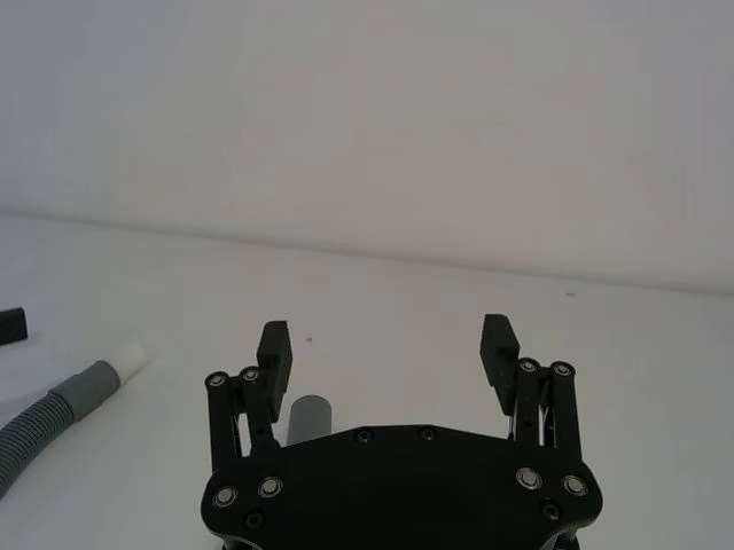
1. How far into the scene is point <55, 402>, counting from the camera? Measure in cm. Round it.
29 cm
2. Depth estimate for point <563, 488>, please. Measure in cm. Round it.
10 cm
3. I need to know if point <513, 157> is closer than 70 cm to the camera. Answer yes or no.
yes
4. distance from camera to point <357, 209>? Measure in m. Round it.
0.46 m
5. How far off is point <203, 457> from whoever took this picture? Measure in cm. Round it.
28 cm
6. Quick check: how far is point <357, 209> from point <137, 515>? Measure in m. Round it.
0.31 m
